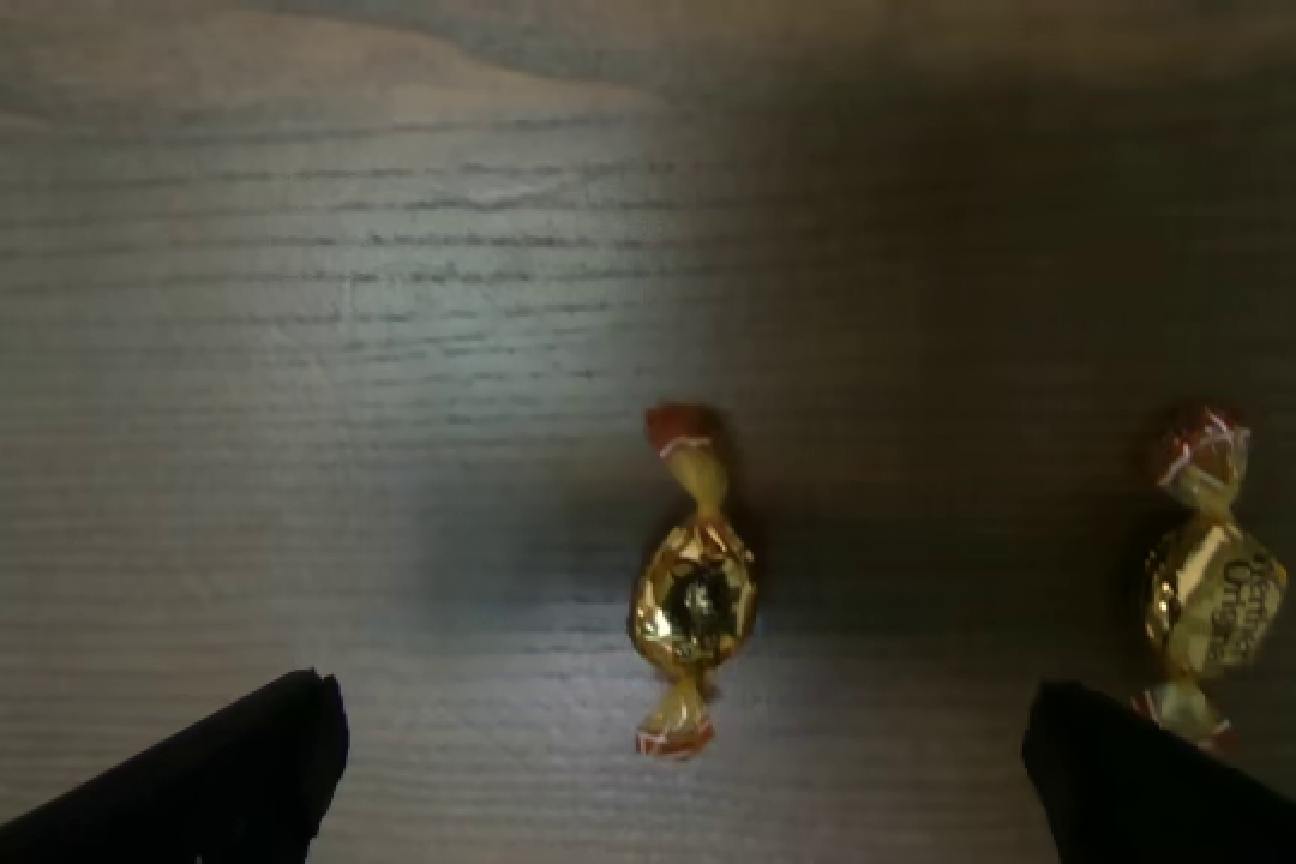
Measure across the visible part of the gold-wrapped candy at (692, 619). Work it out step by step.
Actual size ≈ 6.1 cm
Edges: (692, 406), (692, 754)
Size in pixels = 754 − 406 = 348 px
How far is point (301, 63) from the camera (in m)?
0.121
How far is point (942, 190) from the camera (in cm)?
12.3
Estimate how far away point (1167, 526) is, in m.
0.133
